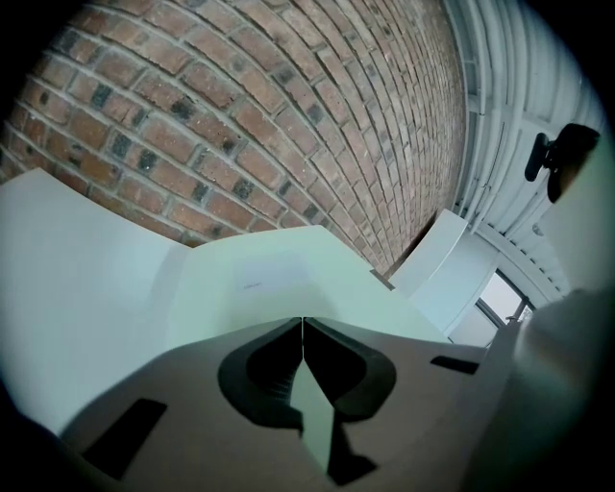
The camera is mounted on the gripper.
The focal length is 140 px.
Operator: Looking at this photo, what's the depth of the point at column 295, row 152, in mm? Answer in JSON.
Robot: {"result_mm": 294}
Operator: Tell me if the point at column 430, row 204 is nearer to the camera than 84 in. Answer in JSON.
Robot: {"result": true}
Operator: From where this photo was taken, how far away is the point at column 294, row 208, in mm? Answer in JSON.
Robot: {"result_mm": 382}
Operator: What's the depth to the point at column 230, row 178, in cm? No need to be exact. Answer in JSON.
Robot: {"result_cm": 26}
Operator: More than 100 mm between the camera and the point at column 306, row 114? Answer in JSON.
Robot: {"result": true}
